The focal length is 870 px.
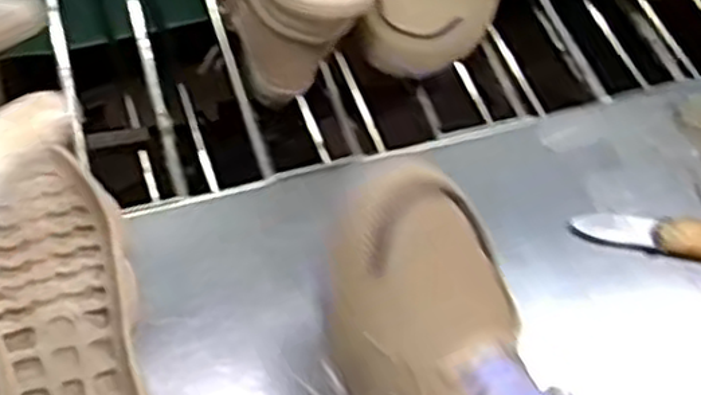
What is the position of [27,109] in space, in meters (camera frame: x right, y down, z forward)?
(-0.138, -0.037, 0.352)

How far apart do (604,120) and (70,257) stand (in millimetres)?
414

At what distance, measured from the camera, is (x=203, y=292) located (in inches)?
23.00

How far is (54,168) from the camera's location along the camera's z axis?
0.58 metres

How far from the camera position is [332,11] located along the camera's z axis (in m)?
0.61

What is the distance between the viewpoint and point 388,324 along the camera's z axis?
41.9 cm

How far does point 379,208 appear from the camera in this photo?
0.41 meters

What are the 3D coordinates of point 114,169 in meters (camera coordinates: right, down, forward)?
(-0.352, -0.040, 1.253)

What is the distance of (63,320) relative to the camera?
1.775 feet

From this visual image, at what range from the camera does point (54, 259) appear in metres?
0.57

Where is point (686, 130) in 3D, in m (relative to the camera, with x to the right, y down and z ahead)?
(0.242, -0.051, 0.694)

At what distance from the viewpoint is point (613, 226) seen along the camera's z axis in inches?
25.03

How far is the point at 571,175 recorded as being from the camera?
65.9cm

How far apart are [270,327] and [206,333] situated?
0.04 metres
